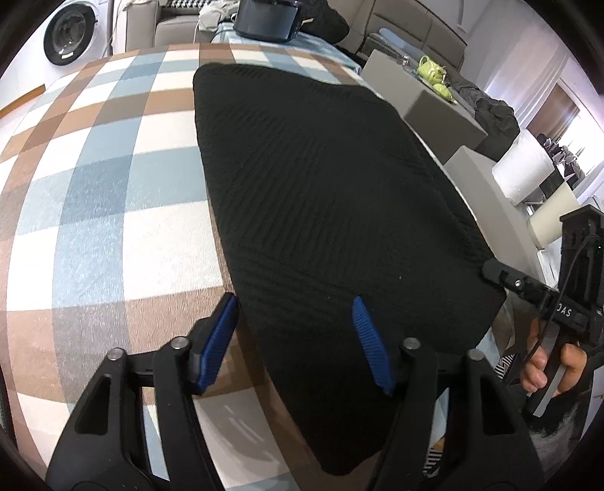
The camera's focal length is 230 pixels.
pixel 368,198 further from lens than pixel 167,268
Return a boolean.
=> True
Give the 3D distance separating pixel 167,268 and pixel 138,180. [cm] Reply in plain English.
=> Estimated: 8.6 cm.
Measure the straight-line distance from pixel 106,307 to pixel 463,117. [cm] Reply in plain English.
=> Straight line: 100.8 cm.
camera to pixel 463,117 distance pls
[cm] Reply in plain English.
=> Approximately 57.5 cm.
